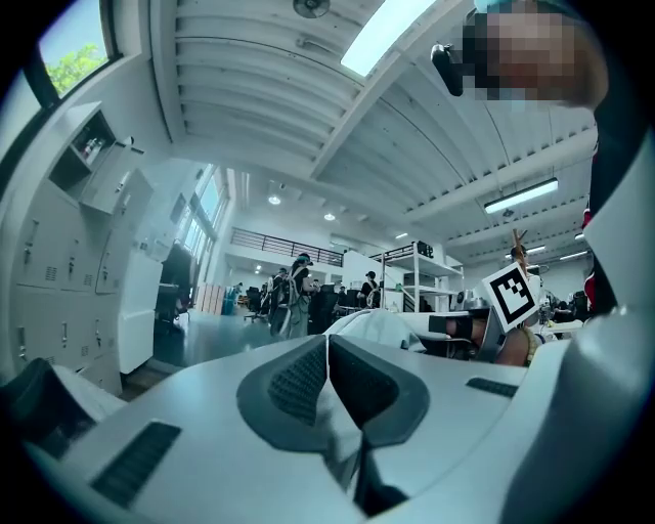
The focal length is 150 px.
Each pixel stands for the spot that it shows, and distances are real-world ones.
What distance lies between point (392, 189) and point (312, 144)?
1551mm

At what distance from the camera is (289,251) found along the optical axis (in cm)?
547.4

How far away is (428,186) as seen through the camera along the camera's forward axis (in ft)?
7.372

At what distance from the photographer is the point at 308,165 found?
82.56 inches

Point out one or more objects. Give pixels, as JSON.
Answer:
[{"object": "garment", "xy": [384, 326]}]

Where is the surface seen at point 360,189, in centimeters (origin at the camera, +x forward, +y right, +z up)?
(258.5, 56.3, 125.8)

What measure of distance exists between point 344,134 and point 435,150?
48.99 inches

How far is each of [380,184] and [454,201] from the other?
1364 mm

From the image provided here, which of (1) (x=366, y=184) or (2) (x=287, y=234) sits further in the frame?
(2) (x=287, y=234)

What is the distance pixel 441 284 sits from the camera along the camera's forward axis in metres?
3.543

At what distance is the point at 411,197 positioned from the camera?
2598mm

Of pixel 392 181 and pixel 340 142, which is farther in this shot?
pixel 392 181

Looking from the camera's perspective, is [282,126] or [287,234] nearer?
[282,126]

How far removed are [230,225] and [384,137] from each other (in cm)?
561.5

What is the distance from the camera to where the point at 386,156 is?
5.971ft

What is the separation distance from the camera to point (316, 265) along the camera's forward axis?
5.713m

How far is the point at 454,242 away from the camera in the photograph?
3667 mm

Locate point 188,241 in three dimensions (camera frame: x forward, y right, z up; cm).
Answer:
(347.4, -394.6, 54.9)
